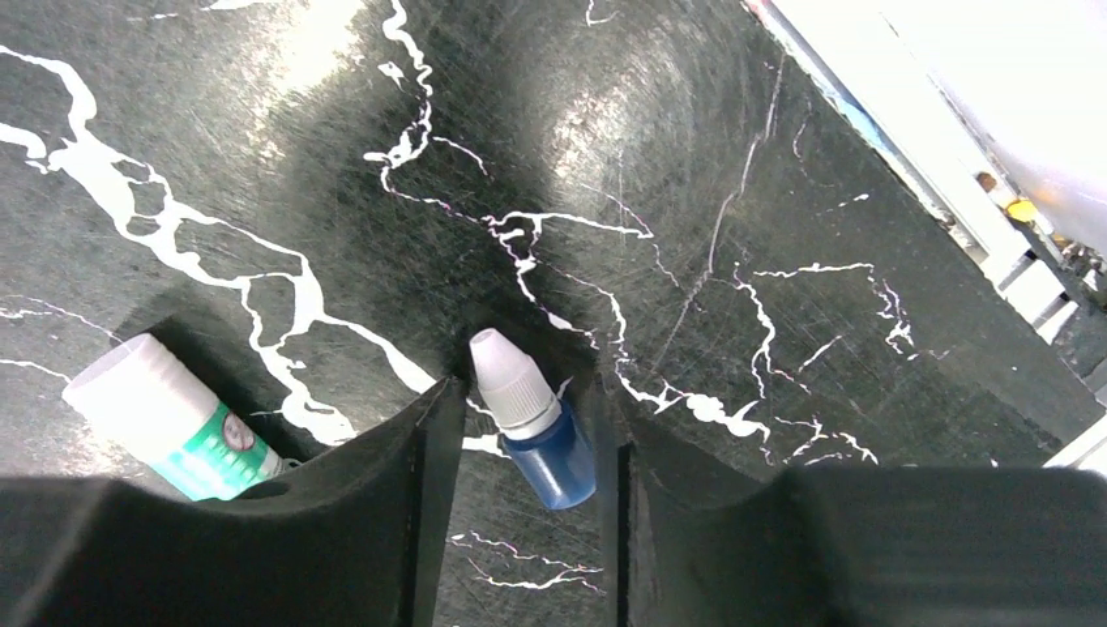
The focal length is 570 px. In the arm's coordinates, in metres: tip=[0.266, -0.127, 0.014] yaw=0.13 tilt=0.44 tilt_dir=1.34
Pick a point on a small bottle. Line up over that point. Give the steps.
Small bottle: pixel (547, 447)
Going straight down, the gripper lands at: (524, 386)
Gap right in the image ≈ 0.004 m
Gap up in the image ≈ -0.013 m
Image right, in the arm's axes = (cos(yaw), sin(yaw)) = (cos(0.13), sin(0.13)) = (0.992, 0.130)
Image up, in the arm's axes = (-sin(yaw), cos(yaw)) = (-0.130, 0.992)
Move = gap right * image right + gap up * image up = 0.004 * (0.992, 0.130) + (-0.013) * (-0.130, 0.992) = (0.006, -0.012) m
New position = tip + move = (0.266, -0.127) + (0.006, -0.012) = (0.272, -0.139) m
Distance to move = sqrt(0.006^2 + (-0.012)^2) = 0.013 m
Lined up to begin with (within 0.02 m)? 0.013 < 0.02, so yes
